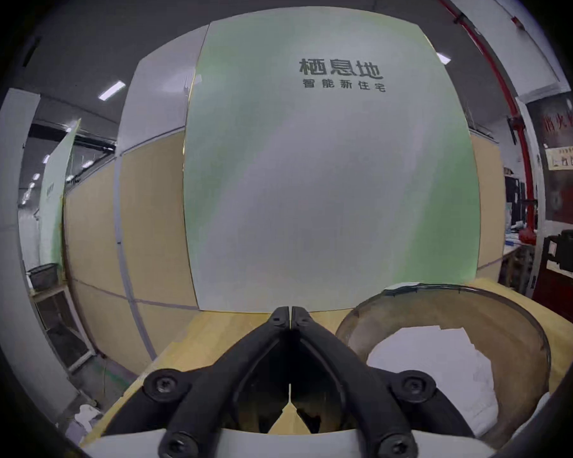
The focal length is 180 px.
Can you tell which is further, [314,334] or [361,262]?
[361,262]

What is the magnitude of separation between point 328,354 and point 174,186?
0.65m

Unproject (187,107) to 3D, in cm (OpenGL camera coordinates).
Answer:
(-36.6, 44.8, -50.3)

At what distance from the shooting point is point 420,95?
438 mm

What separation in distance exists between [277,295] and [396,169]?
0.55 m

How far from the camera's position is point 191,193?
525 millimetres

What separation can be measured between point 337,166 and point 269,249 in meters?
0.31

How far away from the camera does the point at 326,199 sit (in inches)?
19.77

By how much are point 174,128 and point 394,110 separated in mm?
783

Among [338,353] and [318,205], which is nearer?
[338,353]

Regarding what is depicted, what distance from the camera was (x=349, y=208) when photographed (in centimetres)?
50.0

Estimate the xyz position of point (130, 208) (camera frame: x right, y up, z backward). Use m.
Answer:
(-0.637, 0.083, -0.556)

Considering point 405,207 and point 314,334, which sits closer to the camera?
point 314,334

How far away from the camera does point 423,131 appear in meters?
0.46

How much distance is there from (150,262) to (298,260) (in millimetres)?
562

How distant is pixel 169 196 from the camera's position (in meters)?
0.54

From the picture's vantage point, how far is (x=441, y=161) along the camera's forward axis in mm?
457

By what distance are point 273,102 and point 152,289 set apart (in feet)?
2.69

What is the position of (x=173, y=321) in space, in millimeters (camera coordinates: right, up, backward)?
(-461, -372, -579)

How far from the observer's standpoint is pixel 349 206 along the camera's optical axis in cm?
50.0

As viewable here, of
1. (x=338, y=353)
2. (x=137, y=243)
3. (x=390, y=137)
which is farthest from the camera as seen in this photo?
(x=137, y=243)

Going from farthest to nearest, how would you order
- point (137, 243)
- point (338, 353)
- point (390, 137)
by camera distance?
point (137, 243) → point (390, 137) → point (338, 353)

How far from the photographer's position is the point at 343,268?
517mm
